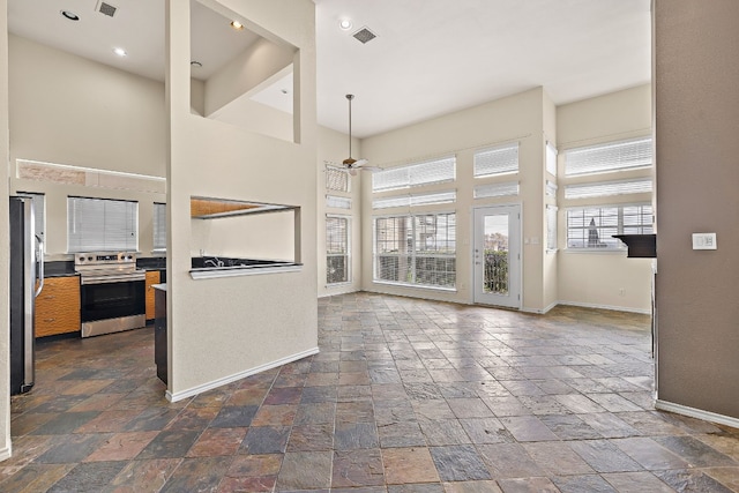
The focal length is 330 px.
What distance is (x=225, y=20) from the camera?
12.8 ft

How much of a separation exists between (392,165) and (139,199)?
496cm

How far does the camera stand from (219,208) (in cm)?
466

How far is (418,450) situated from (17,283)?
3.22 m

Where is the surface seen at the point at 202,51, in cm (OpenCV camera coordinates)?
(-228, -267, 452)

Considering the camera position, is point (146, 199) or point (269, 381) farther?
point (146, 199)

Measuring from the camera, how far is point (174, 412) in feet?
8.04

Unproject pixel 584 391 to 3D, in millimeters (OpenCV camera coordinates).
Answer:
(1793, 1212, 2752)

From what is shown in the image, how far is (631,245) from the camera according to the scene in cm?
263

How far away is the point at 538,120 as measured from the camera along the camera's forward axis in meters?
5.60

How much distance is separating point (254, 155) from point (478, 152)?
15.2 ft

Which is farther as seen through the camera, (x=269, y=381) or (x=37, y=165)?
(x=37, y=165)

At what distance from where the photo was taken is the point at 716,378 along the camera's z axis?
90.3 inches

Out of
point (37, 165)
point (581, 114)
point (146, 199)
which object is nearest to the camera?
point (37, 165)

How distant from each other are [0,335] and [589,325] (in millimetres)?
6183

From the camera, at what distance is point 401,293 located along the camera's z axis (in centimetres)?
755

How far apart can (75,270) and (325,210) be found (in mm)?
4314

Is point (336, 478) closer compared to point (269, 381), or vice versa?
point (336, 478)

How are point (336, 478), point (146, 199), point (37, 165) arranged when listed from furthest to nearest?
point (146, 199), point (37, 165), point (336, 478)

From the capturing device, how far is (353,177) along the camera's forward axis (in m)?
8.07

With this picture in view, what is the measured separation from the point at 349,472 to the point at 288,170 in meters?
2.74

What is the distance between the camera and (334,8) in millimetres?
3736

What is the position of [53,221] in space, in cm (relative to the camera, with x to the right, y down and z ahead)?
(-413, -33, 432)
